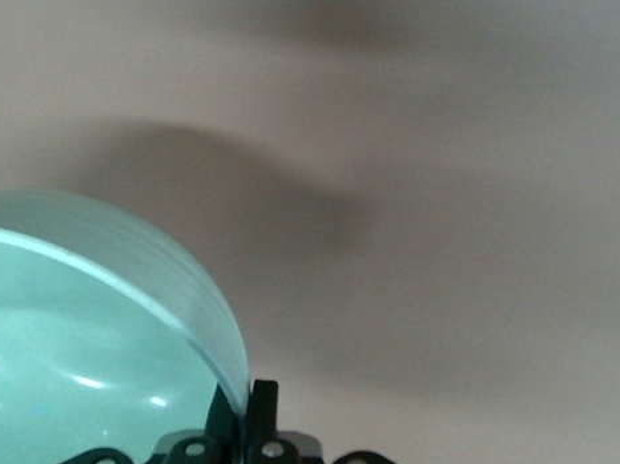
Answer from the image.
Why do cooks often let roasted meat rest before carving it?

Resting helps the meat keep more of its juices when it is cut.

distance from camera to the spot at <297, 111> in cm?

20.4

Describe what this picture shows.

A black gripper holds the rim of a pale green, bowl-like object in front of a plain greyish surface with soft shadows on it.

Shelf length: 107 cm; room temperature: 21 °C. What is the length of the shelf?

107 cm

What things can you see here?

A pale green bowl-like object, a black gripper, and a plain greyish surface with shadows.

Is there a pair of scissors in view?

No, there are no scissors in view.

